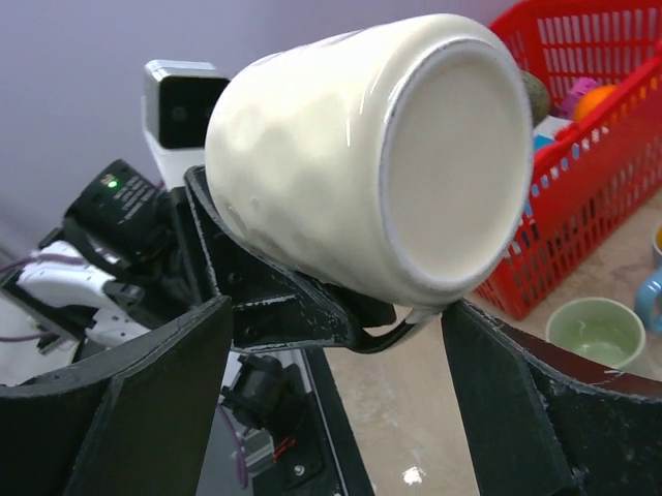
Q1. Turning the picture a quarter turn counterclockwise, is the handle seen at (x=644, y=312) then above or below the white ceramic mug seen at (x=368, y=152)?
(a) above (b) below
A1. (a)

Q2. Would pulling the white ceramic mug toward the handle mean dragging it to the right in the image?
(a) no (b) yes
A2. (b)

